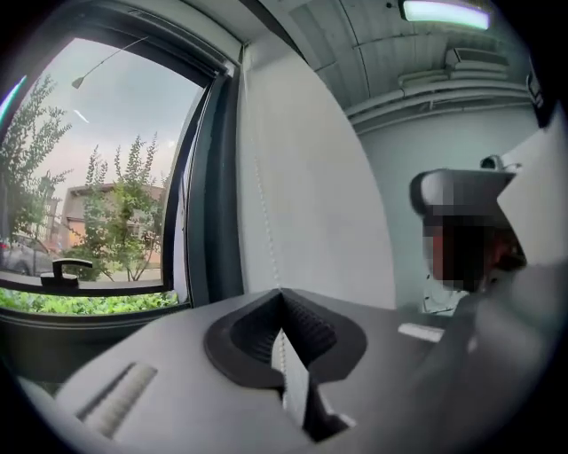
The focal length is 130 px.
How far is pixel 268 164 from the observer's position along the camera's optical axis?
0.725 feet

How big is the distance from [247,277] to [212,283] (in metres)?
0.06

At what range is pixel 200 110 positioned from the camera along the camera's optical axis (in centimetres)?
33.2

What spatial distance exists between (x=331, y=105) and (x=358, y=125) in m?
1.88

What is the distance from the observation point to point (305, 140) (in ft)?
0.59

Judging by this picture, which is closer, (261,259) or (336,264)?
(336,264)

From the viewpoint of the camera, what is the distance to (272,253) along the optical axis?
0.20 meters

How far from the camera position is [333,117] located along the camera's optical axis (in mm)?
155

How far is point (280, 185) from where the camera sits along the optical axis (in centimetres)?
20.2

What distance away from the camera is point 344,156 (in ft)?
0.48

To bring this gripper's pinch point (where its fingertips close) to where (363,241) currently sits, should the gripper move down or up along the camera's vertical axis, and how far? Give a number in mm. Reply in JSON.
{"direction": "up", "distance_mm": 35}

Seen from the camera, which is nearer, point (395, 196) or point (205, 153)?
point (205, 153)

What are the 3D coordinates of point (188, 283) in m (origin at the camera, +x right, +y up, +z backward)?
(-0.152, -0.099, -0.187)

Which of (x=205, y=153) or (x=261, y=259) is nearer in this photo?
(x=261, y=259)

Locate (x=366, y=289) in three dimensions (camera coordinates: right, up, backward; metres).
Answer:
(0.094, -0.071, -0.123)

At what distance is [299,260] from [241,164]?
0.22 metres

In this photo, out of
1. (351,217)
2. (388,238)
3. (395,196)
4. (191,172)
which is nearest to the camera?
(388,238)

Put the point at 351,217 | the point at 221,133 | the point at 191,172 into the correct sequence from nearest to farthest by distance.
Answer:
the point at 351,217, the point at 191,172, the point at 221,133

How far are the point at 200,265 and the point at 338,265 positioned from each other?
21.6cm

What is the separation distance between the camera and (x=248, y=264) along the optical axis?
8.98 inches

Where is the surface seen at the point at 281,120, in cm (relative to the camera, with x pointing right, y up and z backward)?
(0.3, 19.4, -21.2)

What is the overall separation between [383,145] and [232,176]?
1.94m

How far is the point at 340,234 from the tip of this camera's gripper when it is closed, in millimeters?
82

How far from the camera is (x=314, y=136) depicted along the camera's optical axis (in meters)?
0.17

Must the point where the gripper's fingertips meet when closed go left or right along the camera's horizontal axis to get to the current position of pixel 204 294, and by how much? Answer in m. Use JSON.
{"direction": "left", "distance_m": 0.139}

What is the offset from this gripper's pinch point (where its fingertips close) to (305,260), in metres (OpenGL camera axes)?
(0.025, 0.007, -0.058)

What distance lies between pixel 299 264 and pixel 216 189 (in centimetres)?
20.5
